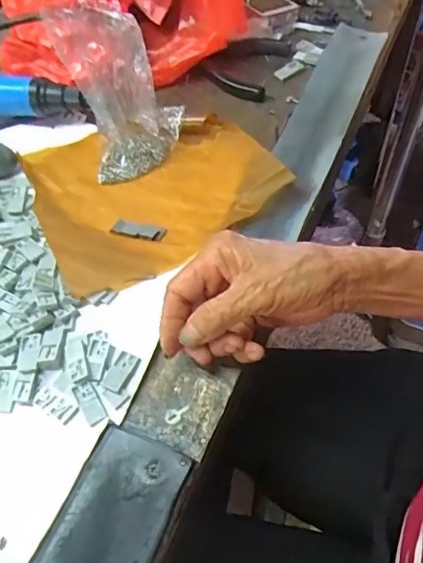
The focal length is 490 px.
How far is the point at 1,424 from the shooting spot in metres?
0.315

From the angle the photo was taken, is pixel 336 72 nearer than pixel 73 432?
No

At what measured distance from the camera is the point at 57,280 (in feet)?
1.173

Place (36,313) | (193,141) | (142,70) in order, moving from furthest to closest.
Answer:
(193,141) → (142,70) → (36,313)

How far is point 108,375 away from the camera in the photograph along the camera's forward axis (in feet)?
1.038

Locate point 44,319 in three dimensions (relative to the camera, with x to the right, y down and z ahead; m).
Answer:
(-0.115, 0.027, 0.336)

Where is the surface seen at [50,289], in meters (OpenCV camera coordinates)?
(-0.116, 0.006, 0.353)

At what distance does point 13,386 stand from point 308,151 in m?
0.306

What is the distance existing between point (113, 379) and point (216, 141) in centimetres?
24.4

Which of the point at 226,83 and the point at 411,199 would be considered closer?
the point at 226,83

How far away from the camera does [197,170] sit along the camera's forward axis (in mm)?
438

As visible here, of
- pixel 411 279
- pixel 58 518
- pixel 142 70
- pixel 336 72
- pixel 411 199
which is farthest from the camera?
pixel 411 199

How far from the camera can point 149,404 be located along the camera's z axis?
0.314 meters

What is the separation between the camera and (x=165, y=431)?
302mm

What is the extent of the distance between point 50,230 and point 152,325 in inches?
4.66

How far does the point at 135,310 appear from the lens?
13.79 inches

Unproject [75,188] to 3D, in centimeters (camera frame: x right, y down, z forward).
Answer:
(-12.0, -8.2, 43.8)

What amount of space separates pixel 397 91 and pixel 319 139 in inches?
32.72

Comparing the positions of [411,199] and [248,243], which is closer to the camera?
[248,243]

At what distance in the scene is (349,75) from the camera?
0.496 m

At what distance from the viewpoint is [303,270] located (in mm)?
277

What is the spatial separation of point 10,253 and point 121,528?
8.96 inches

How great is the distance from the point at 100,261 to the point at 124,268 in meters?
0.020
